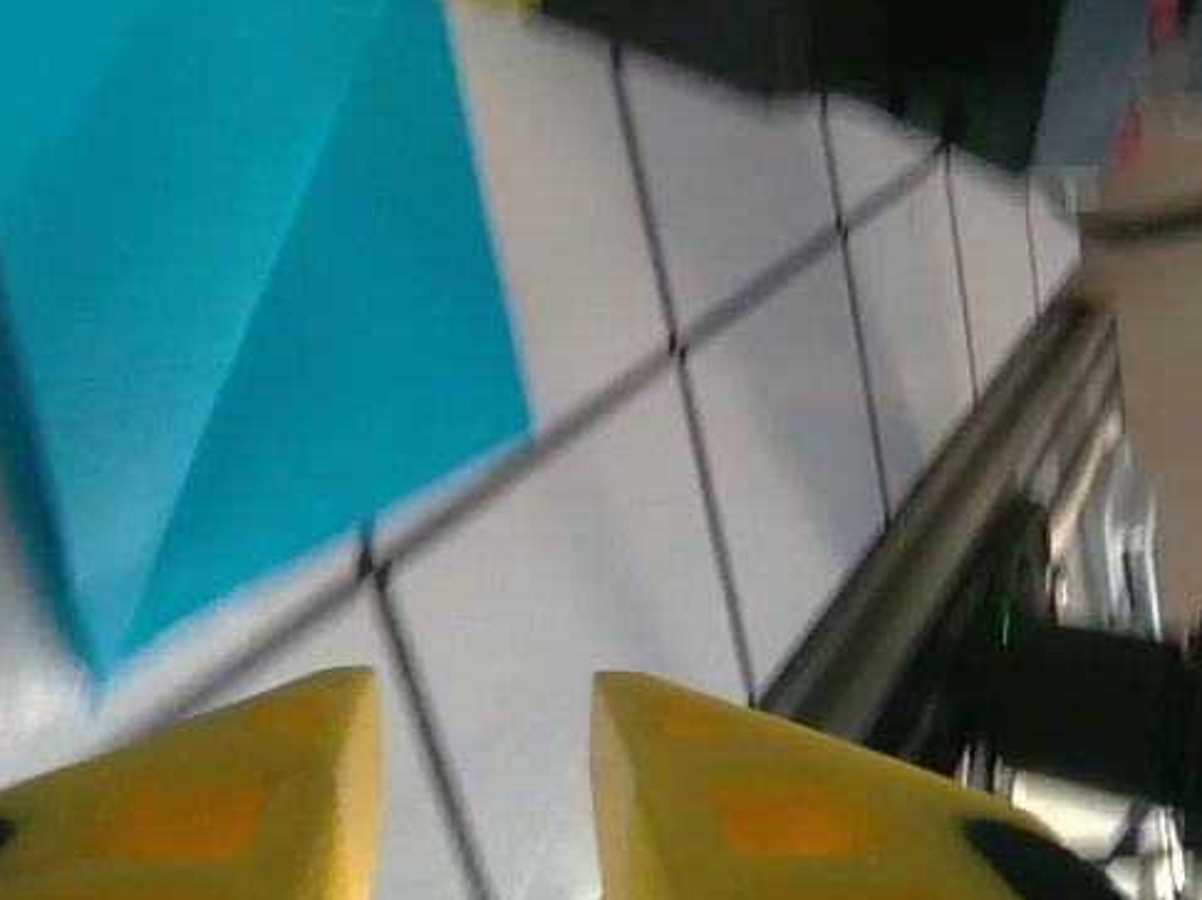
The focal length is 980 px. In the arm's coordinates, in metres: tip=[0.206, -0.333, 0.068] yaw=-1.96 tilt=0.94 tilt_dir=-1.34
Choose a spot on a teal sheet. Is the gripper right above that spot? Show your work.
Teal sheet: pixel (177, 125)
Spot straight below the gripper: (162, 621)
Gap right in the image ≈ 0.001 m
Gap up in the image ≈ 0.067 m
Image right, in the arm's axes = (cos(yaw), sin(yaw)) = (cos(-1.96), sin(-1.96)) = (-0.379, -0.925)
Image up, in the arm's axes = (-sin(yaw), cos(yaw)) = (0.925, -0.379)
Move = gap right × image right + gap up × image up = 0.001 × (-0.379, -0.925) + 0.067 × (0.925, -0.379) = (0.062, -0.026) m
New position = tip + move = (0.206, -0.333) + (0.062, -0.026) = (0.268, -0.359) m
Distance to move = √(0.062² + (-0.026)²) = 0.067 m
Lined up (within 0.02 m)? 0.067 ≥ 0.02, so no
